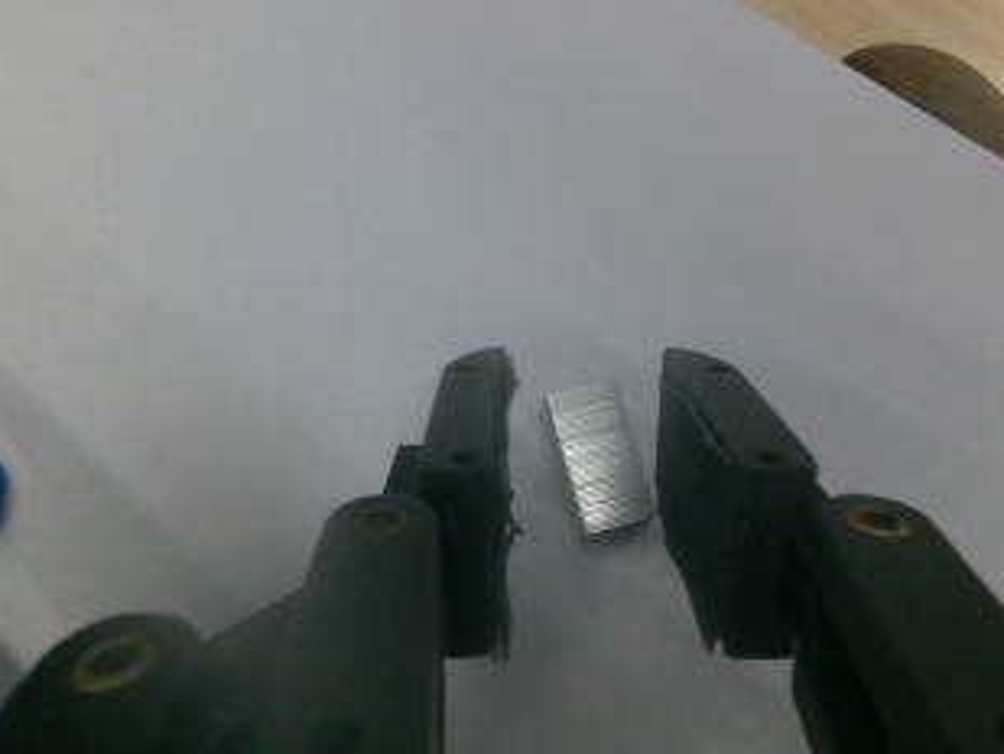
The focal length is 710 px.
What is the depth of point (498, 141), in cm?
14.4
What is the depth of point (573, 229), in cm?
13.7
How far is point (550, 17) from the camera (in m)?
0.155
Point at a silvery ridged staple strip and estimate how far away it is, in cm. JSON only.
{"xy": [612, 489], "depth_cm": 11.4}
